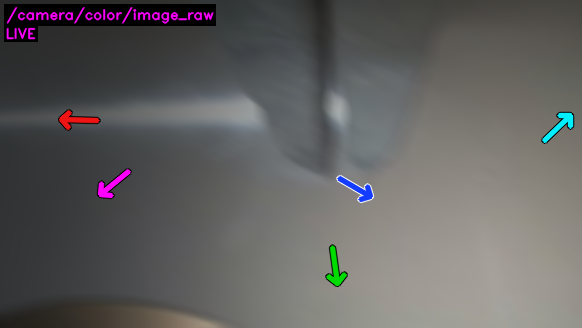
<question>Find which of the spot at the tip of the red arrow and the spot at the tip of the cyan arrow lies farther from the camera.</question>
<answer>spot at the tip of the red arrow</answer>
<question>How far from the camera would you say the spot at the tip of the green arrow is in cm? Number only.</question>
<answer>32.2</answer>
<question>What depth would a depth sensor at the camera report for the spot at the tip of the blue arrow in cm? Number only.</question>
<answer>31.0</answer>
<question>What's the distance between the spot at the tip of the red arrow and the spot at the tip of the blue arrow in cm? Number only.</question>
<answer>14.8</answer>
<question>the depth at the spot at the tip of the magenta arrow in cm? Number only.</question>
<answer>33.7</answer>
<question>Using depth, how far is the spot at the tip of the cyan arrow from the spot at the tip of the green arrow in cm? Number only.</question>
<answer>13.2</answer>
